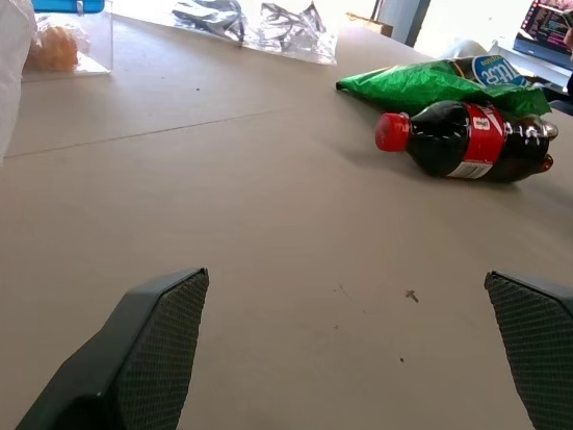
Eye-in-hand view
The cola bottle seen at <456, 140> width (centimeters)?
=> 6 cm
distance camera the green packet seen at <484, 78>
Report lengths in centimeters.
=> 38 cm
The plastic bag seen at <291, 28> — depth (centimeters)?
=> 53 cm
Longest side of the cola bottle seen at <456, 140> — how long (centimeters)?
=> 15 cm
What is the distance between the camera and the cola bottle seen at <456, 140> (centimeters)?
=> 31 cm
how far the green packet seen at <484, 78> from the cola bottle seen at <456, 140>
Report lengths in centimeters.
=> 12 cm
